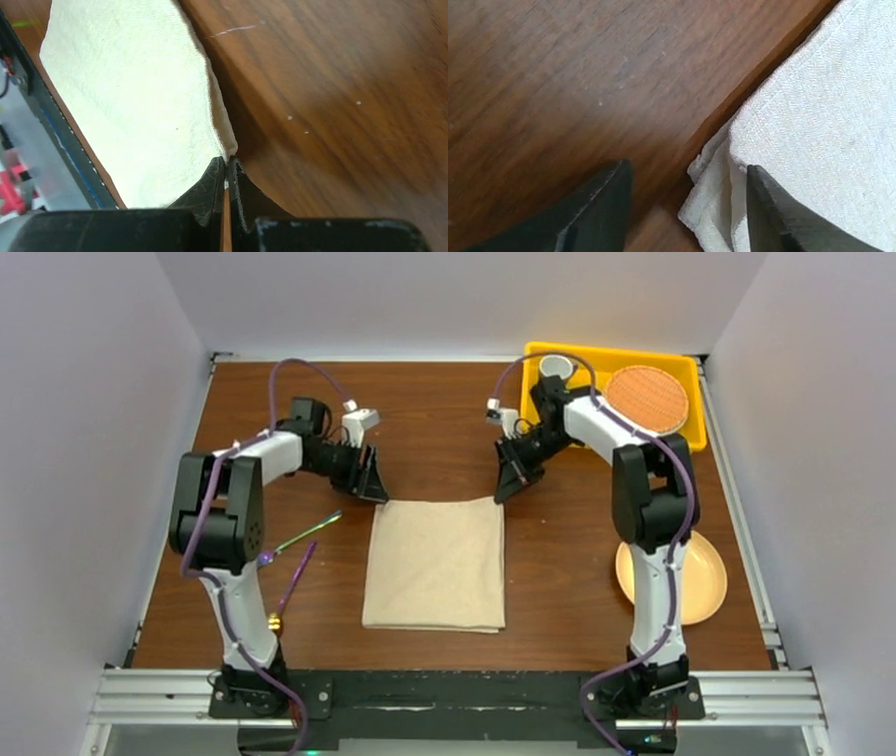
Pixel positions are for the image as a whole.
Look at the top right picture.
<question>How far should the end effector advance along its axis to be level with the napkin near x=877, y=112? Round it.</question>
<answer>Around 3 in forward.</answer>
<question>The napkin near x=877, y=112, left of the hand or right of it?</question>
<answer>Easy: right.</answer>
